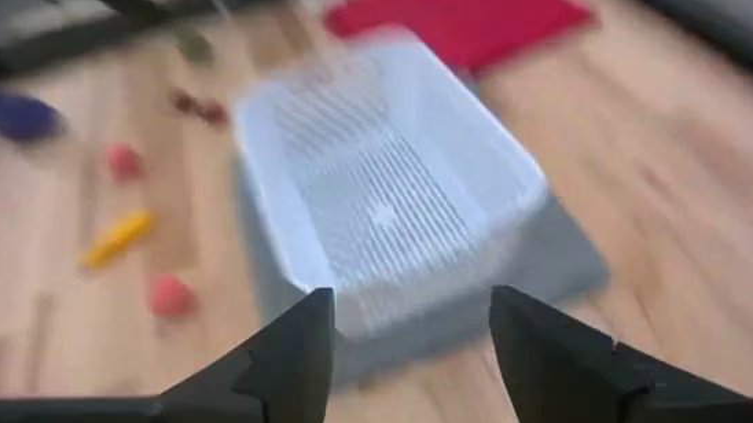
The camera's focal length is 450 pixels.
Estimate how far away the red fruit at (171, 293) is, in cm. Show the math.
Actual span ≈ 2.9 cm
Opposite edges: (171, 275), (171, 316)
Apparent span = 316 − 275 = 41 px
Depth = focal length × actual span ÷ apparent span = 450 × 2.9 ÷ 41 = 31.8 cm
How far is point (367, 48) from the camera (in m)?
0.343
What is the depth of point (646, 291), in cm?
28.4
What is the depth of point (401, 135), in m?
0.393
